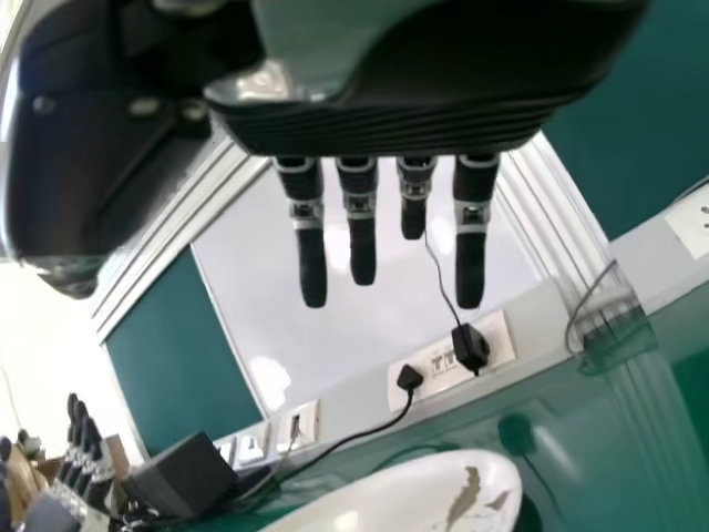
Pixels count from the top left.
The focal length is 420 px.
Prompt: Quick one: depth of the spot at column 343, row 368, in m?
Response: 0.775

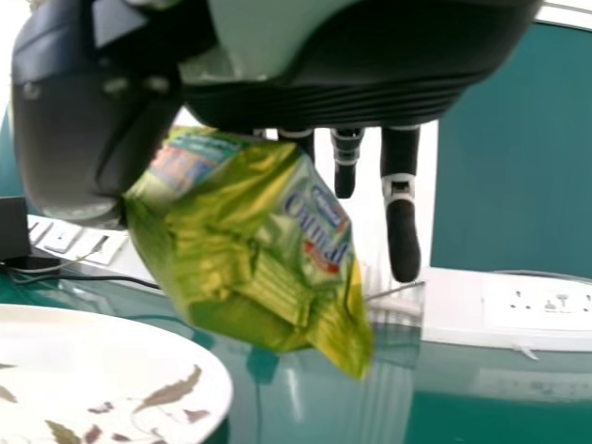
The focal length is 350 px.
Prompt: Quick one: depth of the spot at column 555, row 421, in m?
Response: 0.188

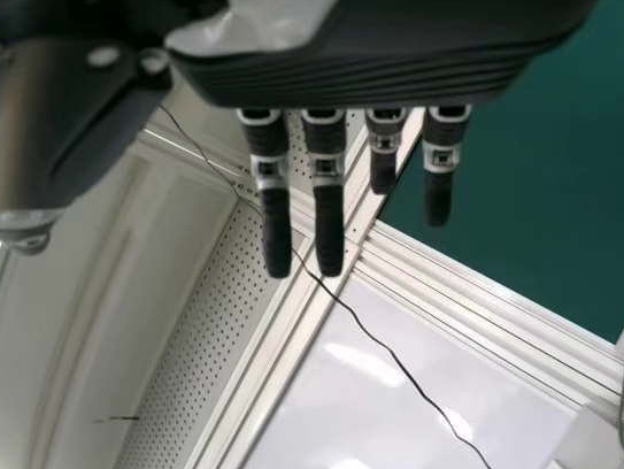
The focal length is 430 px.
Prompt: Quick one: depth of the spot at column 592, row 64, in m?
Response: 0.577

